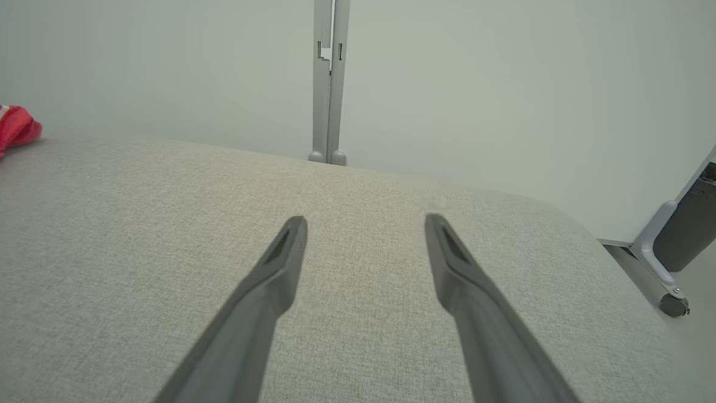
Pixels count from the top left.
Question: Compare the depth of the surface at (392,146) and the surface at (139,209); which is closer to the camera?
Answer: The surface at (139,209).

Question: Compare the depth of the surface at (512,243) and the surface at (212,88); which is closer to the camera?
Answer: The surface at (512,243).

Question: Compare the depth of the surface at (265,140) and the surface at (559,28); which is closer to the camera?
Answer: The surface at (559,28).

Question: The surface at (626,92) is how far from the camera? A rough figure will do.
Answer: 634 mm.

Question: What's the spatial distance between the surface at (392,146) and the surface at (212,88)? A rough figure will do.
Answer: 460 mm.

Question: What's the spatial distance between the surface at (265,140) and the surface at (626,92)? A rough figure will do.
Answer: 838 mm.

